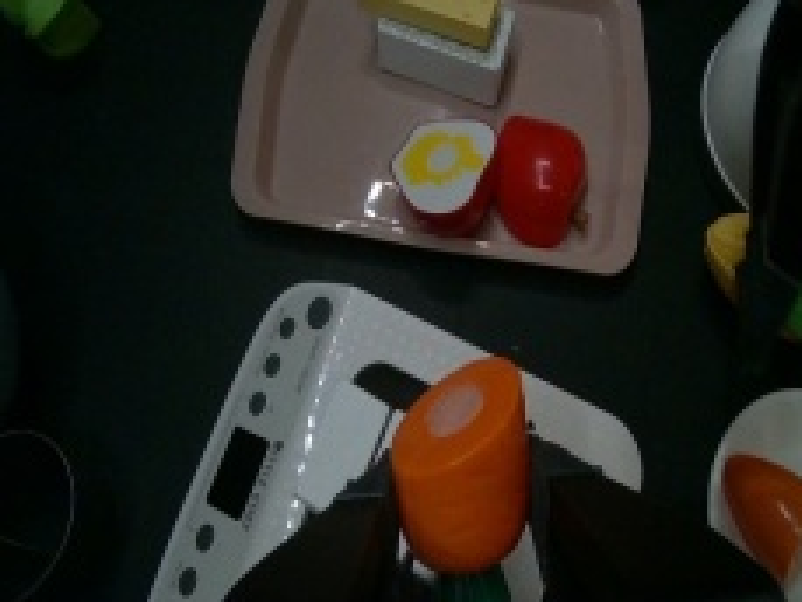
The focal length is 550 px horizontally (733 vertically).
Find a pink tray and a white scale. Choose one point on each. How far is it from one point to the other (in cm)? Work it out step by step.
Pink tray: pixel (320, 131), depth ≈ 31.5 cm
White scale: pixel (295, 425), depth ≈ 22.8 cm
Gap in the image plane ≈ 12.3 cm
Depth gap = 31.5 - 22.8 = 8.7 cm
Distance = sqrt(gap in the image plane^2 + depth gap^2) = sqrt(12.3^2 + 8.7^2) = 15.1 cm
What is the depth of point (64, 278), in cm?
28.6
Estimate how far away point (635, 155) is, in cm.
30.0
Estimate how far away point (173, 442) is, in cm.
26.1
